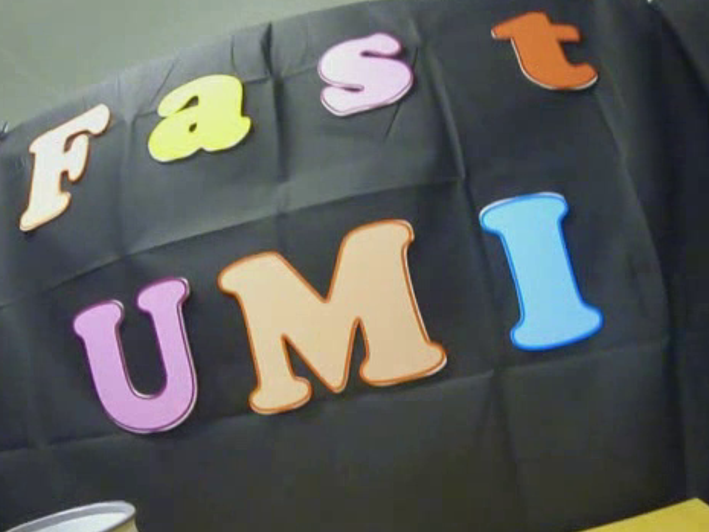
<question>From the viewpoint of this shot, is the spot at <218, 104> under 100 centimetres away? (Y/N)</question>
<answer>Y</answer>
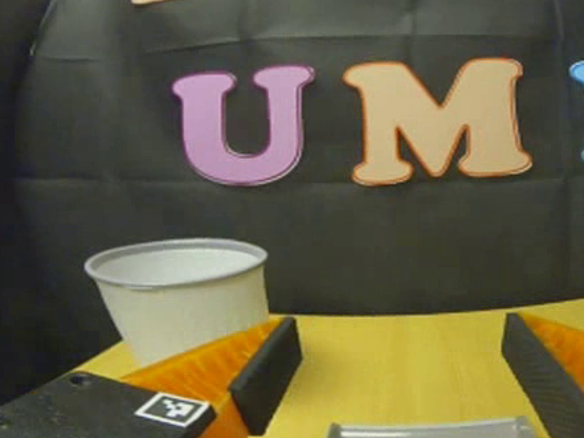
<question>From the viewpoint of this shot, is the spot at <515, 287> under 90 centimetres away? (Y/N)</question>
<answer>Y</answer>
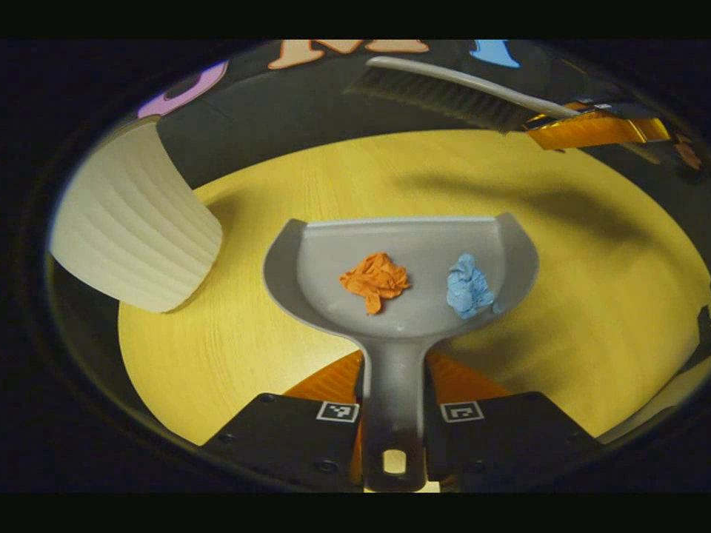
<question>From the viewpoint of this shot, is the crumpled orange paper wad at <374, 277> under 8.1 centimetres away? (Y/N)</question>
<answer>N</answer>
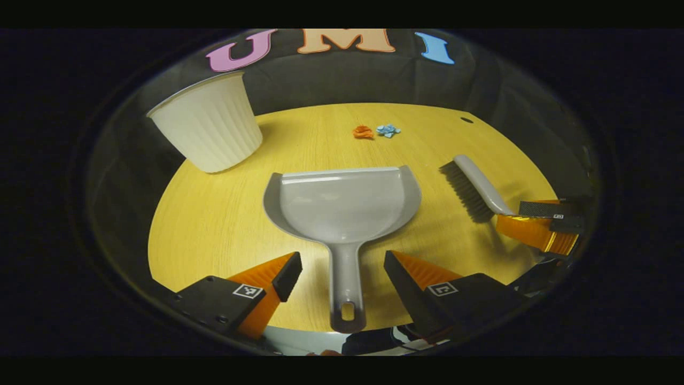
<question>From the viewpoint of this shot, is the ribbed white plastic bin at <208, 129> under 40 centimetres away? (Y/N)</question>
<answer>Y</answer>
